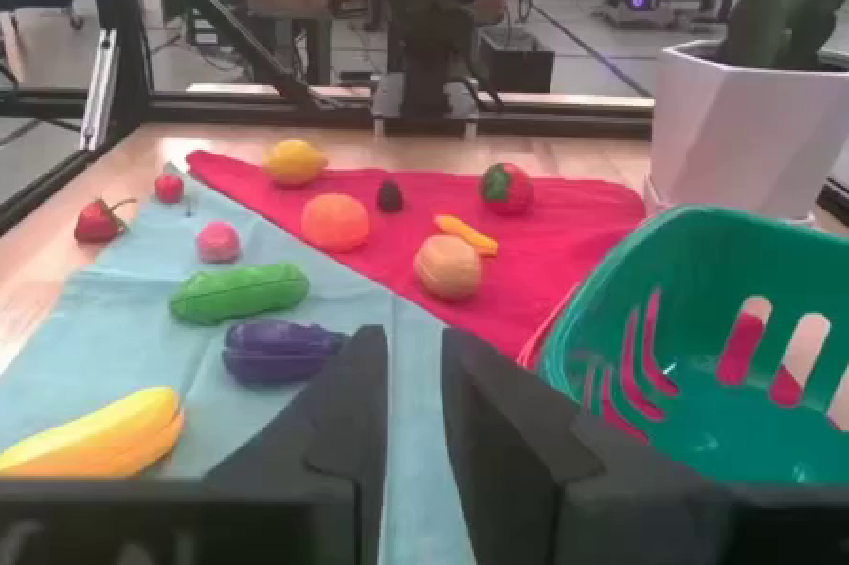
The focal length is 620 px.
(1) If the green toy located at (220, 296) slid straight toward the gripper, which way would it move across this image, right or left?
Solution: right
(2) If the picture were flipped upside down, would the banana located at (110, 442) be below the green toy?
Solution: no
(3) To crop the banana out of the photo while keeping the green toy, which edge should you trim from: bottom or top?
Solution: bottom
